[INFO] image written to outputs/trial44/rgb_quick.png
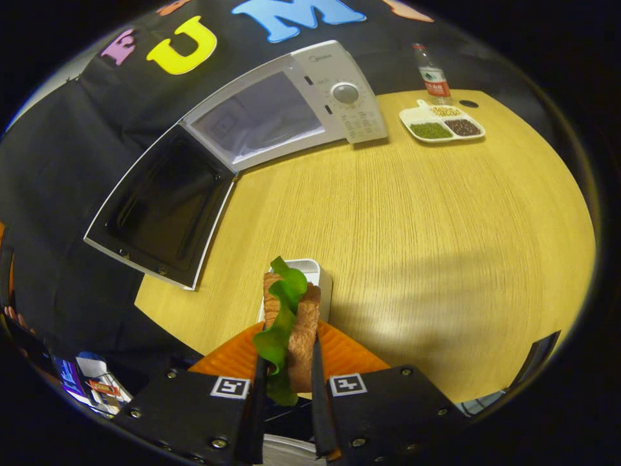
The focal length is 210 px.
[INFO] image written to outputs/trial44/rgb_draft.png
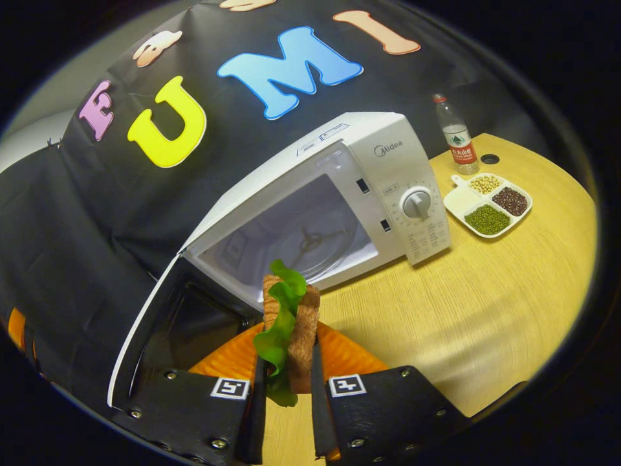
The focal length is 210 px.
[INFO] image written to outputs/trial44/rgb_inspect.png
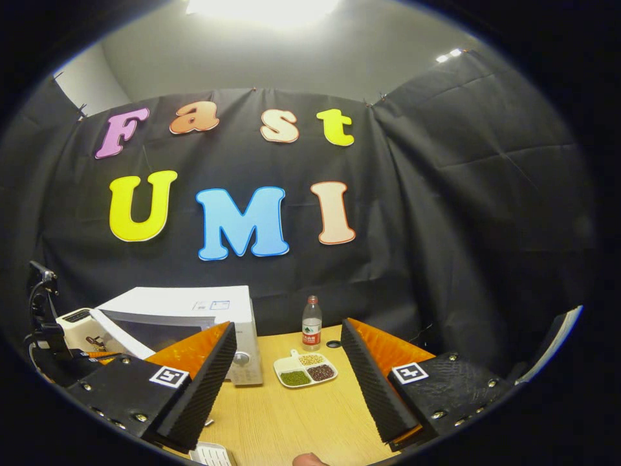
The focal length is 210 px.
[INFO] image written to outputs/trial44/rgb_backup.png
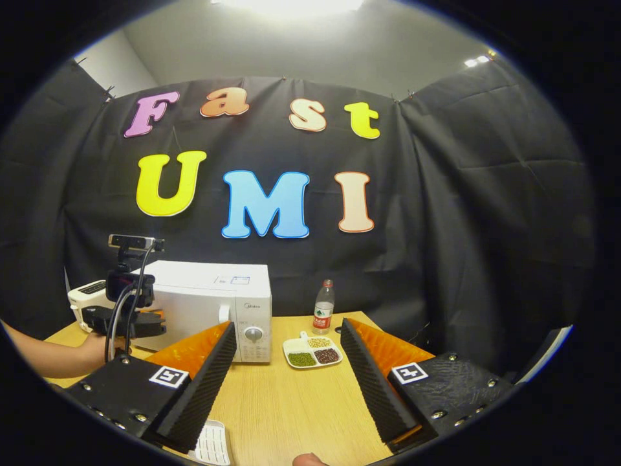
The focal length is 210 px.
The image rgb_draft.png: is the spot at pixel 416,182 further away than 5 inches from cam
Yes.
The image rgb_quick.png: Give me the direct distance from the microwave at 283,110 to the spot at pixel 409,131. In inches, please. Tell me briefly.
roughly 10.7 inches
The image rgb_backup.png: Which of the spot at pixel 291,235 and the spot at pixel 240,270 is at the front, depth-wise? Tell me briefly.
The spot at pixel 240,270 is closer.
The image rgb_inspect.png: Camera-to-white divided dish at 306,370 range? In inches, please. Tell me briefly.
17.5 inches from the camera.
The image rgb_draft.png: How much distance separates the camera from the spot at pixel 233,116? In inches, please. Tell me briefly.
It's roughly 18.2 inches from the lens.
